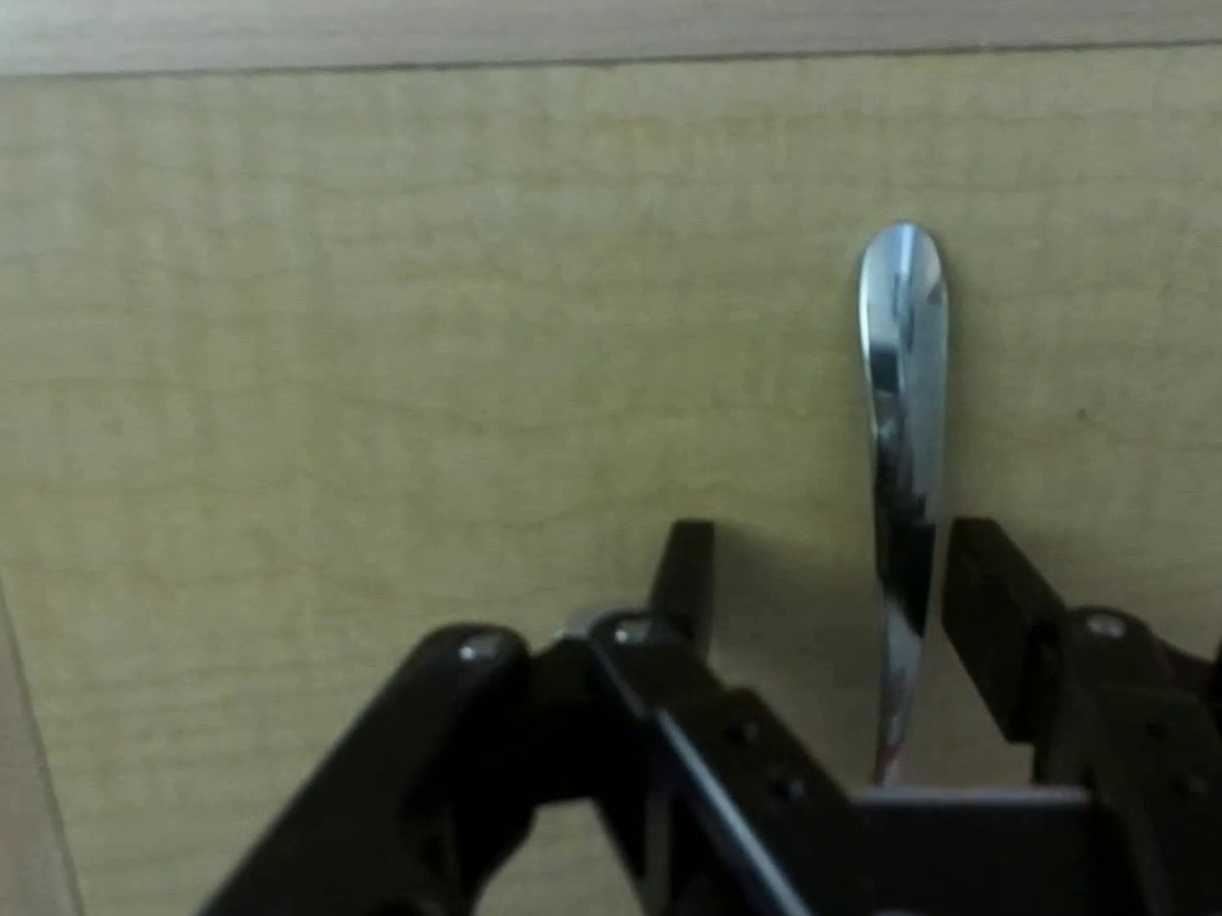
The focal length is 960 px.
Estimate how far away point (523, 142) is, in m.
0.14
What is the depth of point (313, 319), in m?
0.15
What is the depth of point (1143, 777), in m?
0.09
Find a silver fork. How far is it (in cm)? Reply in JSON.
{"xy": [903, 284], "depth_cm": 15.4}
